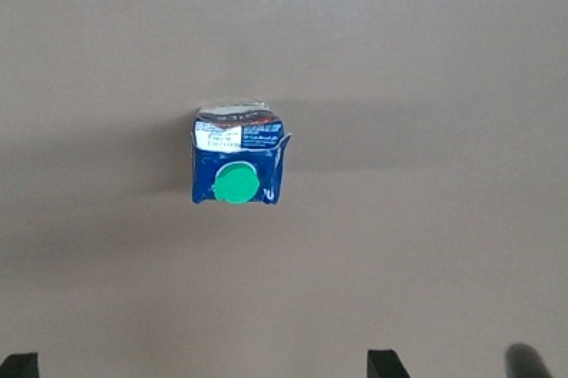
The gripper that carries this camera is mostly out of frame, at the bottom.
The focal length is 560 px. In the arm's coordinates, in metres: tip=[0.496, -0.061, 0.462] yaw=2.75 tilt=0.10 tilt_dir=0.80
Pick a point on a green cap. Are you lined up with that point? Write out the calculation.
Green cap: at (234, 181)
Going straight down, the gripper lands at: (234, 166)
Gap right in the picture: about 0.000 m
Gap up in the picture: about -0.011 m
Picture right, in the arm's axes = (cos(yaw), sin(yaw)) = (cos(2.75), sin(2.75)) = (-0.924, 0.382)
Picture up, in the arm's axes = (-sin(yaw), cos(yaw)) = (-0.382, -0.924)
Move = gap right * picture right + gap up * picture up = 0.000 * (-0.924, 0.382) + (-0.011) * (-0.382, -0.924) = (0.004, 0.010) m
Target = tip + move = (0.496, -0.061) + (0.004, 0.010) = (0.500, -0.051) m
Length of the move = sqrt(0.004^2 + 0.010^2) = 0.011 m
Lined up (within 0.02 m)? 0.011 < 0.02, so yes
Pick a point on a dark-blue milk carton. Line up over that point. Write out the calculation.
Dark-blue milk carton: at (238, 138)
Going straight down, the gripper lands at: (234, 166)
Gap right in the picture: about 0.003 m
Gap up in the picture: about 0.021 m
Picture right, in the arm's axes = (cos(yaw), sin(yaw)) = (cos(2.75), sin(2.75)) = (-0.924, 0.382)
Picture up, in the arm's axes = (-sin(yaw), cos(yaw)) = (-0.382, -0.924)
Move = gap right * picture right + gap up * picture up = 0.003 * (-0.924, 0.382) + 0.021 * (-0.382, -0.924) = (-0.011, -0.018) m
Target = tip + move = (0.496, -0.061) + (-0.011, -0.018) = (0.485, -0.079) m
Length of the move = sqrt((-0.011)^2 + (-0.018)^2) = 0.021 m
Lined up before the move (within 0.02 m)? 0.021 >= 0.02, so no
